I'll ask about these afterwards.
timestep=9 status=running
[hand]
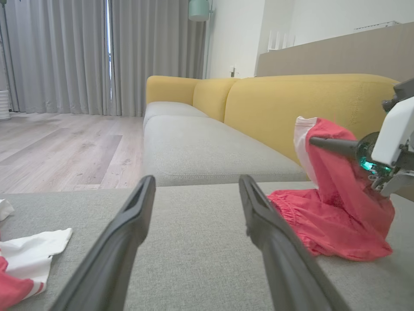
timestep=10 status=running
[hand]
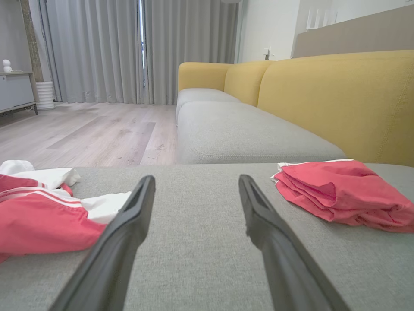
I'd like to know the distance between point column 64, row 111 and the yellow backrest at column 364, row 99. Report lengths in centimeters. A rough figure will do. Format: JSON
{"result_cm": 305}

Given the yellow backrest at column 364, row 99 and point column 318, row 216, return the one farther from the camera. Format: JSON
{"result": "yellow backrest at column 364, row 99"}

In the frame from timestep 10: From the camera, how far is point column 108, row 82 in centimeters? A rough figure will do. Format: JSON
{"result_cm": 337}

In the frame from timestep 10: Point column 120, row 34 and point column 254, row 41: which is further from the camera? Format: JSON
{"result": "point column 120, row 34"}

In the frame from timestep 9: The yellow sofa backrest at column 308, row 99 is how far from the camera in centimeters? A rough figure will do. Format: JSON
{"result_cm": 86}

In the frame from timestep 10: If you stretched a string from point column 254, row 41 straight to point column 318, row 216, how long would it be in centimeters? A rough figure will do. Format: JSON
{"result_cm": 281}

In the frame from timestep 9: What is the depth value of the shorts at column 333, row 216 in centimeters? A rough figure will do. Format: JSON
{"result_cm": 30}

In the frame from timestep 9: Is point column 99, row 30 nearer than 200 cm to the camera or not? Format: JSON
{"result": false}

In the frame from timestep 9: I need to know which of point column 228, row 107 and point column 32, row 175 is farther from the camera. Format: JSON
{"result": "point column 228, row 107"}

